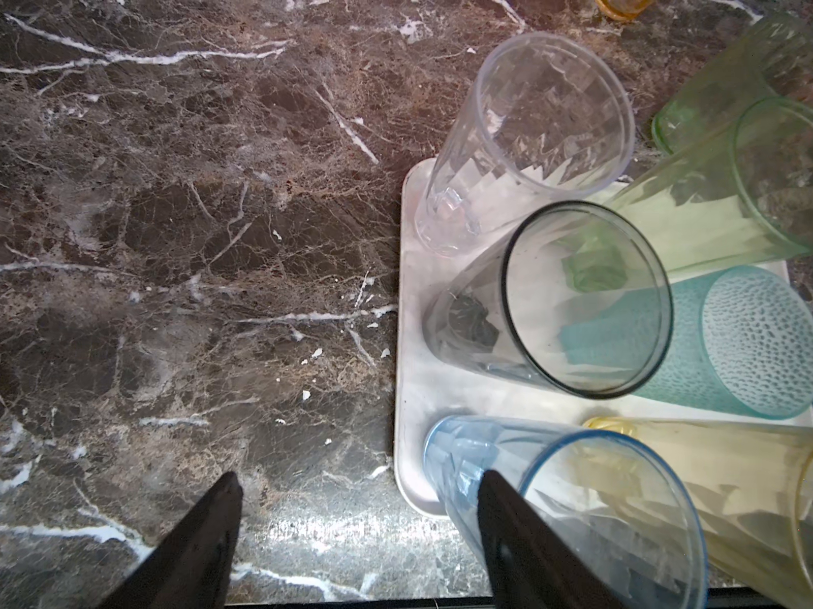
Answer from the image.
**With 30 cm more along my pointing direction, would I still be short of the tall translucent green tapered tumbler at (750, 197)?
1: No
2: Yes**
1: No

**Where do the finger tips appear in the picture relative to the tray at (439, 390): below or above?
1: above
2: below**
2: below

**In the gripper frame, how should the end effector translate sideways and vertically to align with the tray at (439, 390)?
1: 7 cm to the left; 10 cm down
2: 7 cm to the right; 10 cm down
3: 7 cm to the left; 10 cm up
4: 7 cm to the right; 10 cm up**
2: 7 cm to the right; 10 cm down

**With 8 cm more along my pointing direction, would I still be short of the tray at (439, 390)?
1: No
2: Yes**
2: Yes

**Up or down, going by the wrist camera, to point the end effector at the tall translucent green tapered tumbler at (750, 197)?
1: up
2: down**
1: up

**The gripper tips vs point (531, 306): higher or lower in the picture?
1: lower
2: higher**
1: lower

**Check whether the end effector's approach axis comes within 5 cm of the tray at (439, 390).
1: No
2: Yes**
1: No

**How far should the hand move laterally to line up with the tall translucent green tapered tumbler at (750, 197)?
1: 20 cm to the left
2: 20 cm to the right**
2: 20 cm to the right

